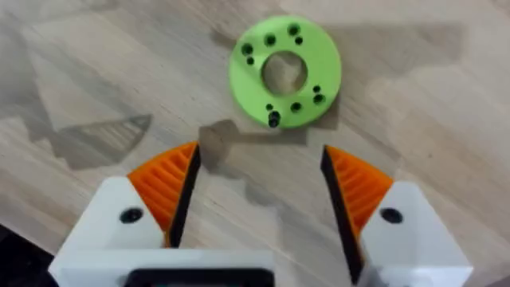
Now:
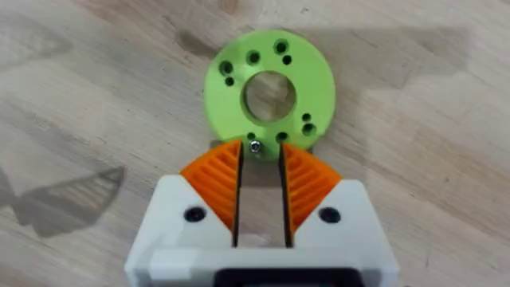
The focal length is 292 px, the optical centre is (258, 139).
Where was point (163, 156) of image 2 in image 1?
[187, 109]
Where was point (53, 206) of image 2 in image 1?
[86, 143]
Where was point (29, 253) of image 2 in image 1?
[60, 183]
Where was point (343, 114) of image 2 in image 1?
[348, 89]
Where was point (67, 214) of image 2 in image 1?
[97, 152]
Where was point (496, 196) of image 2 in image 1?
[470, 176]
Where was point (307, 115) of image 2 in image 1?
[318, 87]
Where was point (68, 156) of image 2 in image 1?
[104, 101]
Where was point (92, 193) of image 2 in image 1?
[121, 135]
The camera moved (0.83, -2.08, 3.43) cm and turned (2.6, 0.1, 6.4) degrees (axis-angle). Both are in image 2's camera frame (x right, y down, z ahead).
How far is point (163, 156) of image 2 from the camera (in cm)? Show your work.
In image 1: (187, 109)
Lens distortion: small
Without the rotation = (187, 109) rotated by (-2.6, -0.1, -6.4) degrees = (185, 130)
Disparity in y = 130 − 156 = -26 px
Pixels from centre = 130 − 139 = -9 px
Depth = (focal length × move down − pixels from centre × move ahead) ÷ disparity = (292 × (-2.08) − (-9) × 3.43) ÷ (-26) = (-607.36 − (-30.87)) ÷ (-26) = -576.49 ÷ (-26) = 22.2 cm
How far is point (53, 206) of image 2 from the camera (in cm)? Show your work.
In image 1: (86, 143)
Lens distortion: small
Without the rotation = (86, 143) rotated by (-2.6, -0.1, -6.4) degrees = (87, 176)
Disparity in x = 87 − 53 = 34 px
Pixels from centre = 87 − 258 = -171 px
Depth = (focal length × move right − pixels from centre × move ahead) ÷ disparity = (292 × 0.83 − (-171) × 3.43) ÷ 34 = (242.36 − (-586.53)) ÷ 34 = 828.89 ÷ 34 = 24.4 cm
